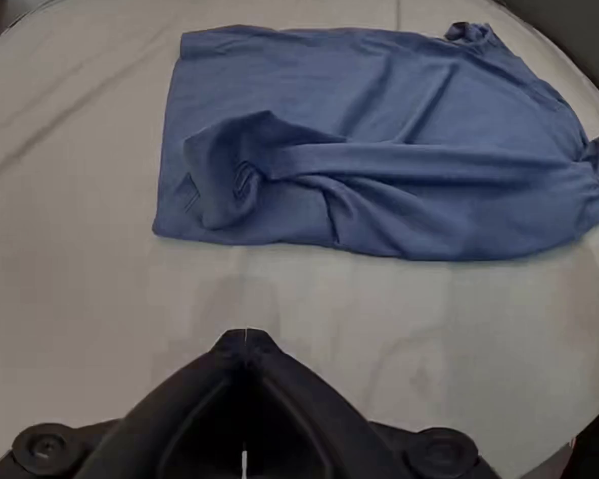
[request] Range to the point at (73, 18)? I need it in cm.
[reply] Approximately 39 centimeters
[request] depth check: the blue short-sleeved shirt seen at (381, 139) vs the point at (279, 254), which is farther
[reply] The blue short-sleeved shirt seen at (381, 139)
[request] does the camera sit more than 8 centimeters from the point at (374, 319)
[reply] Yes
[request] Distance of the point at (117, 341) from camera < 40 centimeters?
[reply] Yes
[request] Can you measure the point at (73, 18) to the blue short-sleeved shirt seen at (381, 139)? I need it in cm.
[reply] Approximately 75 centimeters
